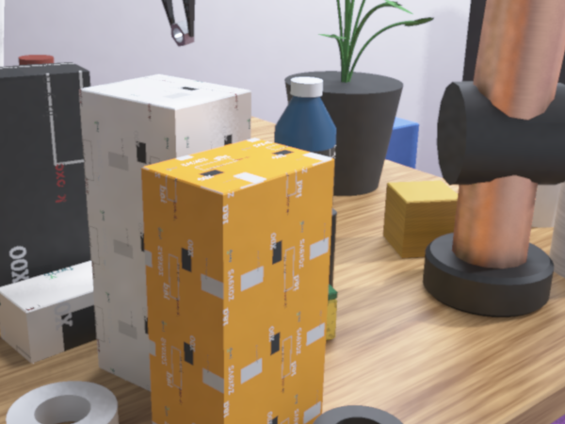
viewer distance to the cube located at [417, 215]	70.5 centimetres
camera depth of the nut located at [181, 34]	111.3 centimetres
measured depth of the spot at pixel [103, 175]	47.5 centimetres
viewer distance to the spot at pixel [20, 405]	45.8 centimetres
